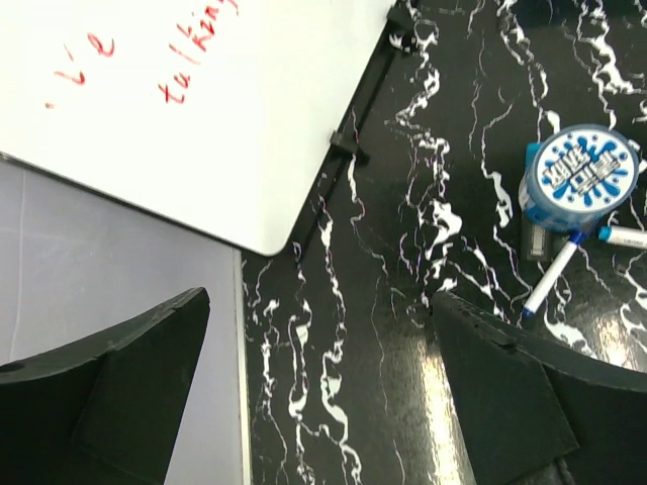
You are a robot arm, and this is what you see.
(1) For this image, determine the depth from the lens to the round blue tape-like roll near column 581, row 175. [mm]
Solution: Looking through the camera, the round blue tape-like roll near column 581, row 175 is about 269 mm away.
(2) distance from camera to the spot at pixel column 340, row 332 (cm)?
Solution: From where the picture was taken, the spot at pixel column 340, row 332 is about 40.7 cm away.
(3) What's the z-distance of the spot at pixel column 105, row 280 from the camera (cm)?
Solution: The spot at pixel column 105, row 280 appears at a camera distance of 34.6 cm.
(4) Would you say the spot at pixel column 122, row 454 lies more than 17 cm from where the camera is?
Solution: No.
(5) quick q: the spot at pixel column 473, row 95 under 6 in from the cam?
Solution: No.
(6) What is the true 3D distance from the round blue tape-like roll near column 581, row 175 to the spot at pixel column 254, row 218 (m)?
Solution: The distance of the round blue tape-like roll near column 581, row 175 from the spot at pixel column 254, row 218 is about 0.278 m.
